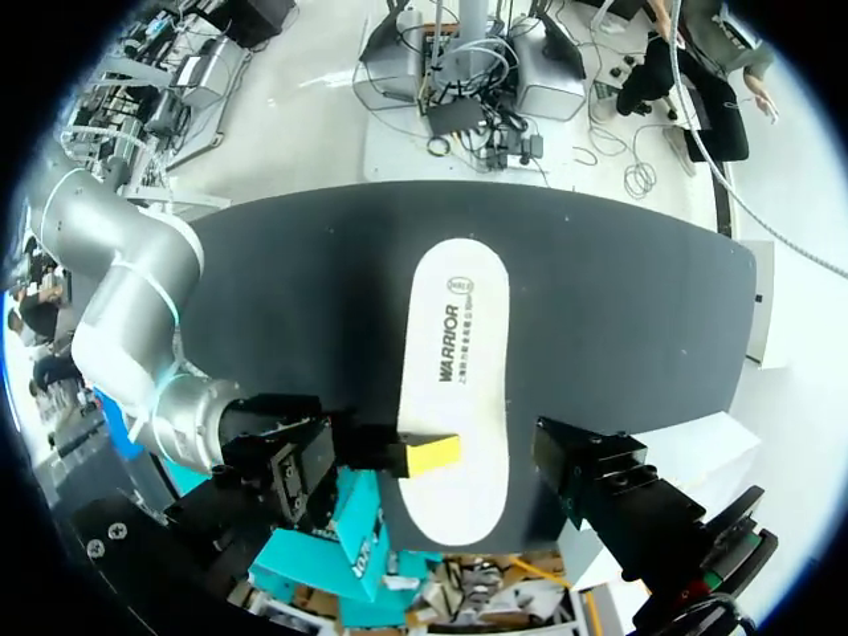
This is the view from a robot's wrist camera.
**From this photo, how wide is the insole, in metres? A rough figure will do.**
0.07

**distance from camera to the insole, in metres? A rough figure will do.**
0.18

